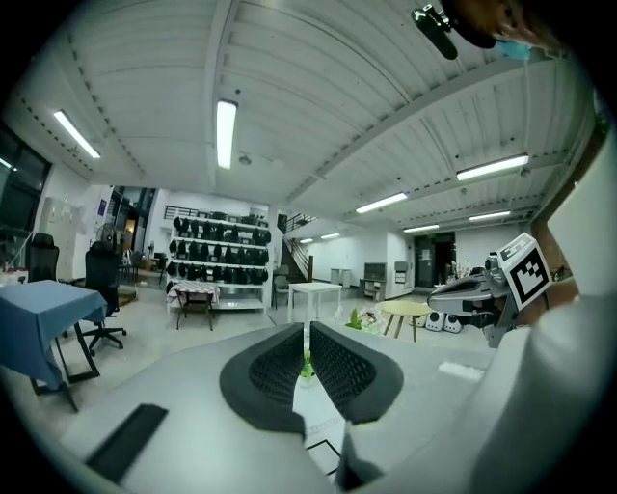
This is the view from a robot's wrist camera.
From where the picture was taken, the point at (x=256, y=245) is about 10.1 feet away.
The point at (x=436, y=238) has a depth from the camera of 15.9 feet.
The point at (x=298, y=148) lies at roughly 6.7 feet from the camera.
